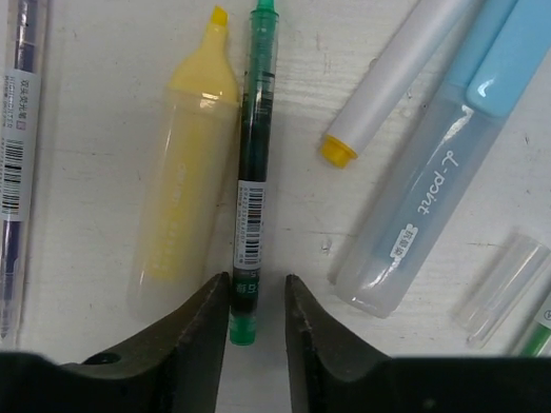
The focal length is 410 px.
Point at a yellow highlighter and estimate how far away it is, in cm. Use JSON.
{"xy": [202, 89], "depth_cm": 12.4}
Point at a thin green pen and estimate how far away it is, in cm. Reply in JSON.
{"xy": [260, 71], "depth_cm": 12.7}
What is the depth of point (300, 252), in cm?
14.8
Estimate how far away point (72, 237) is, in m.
0.146
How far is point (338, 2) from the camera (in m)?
0.130
